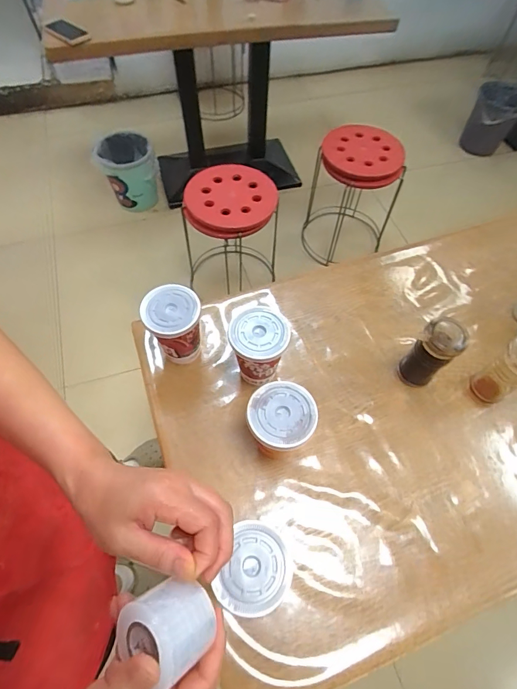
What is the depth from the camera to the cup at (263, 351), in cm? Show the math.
Edge pixels: (259, 306), (259, 386)
Physical size across the view ≈ 12.5 cm
Size in pixels = 386 − 306 = 80 px
Focal length ≈ 380 px
Distance from the camera = focal length × physical size / size in pixels = 380 × 12.5 / 80 = 59.4 cm
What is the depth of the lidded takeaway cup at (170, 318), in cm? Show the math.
Edge pixels: (175, 283), (175, 362)
Physical size across the view ≈ 12.4 cm
Size in pixels = 362 − 283 = 79 px
Distance from the camera = focal length × physical size / size in pixels = 380 × 12.4 / 79 = 59.6 cm
